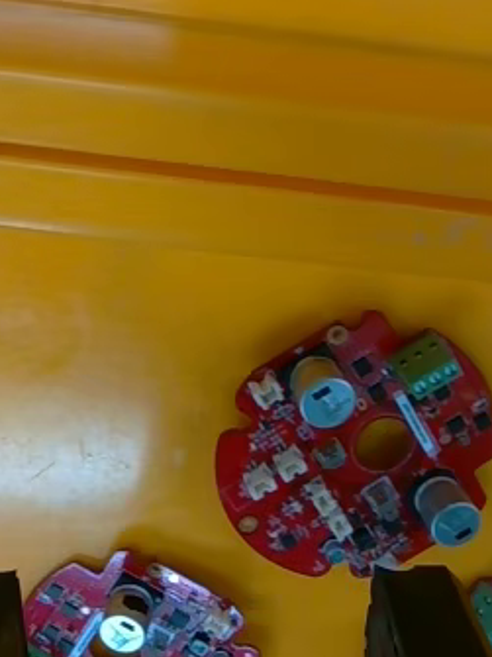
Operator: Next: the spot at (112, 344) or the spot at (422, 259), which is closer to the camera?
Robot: The spot at (422, 259)
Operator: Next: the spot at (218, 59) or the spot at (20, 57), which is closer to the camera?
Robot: The spot at (20, 57)
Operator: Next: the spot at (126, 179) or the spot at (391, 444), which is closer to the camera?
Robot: The spot at (126, 179)
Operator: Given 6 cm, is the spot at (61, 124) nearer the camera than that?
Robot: Nope
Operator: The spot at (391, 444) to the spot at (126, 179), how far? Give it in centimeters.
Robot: 14.4 cm
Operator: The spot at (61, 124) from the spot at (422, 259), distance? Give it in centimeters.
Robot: 7.7 cm
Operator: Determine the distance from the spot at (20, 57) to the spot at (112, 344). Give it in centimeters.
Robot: 11.1 cm
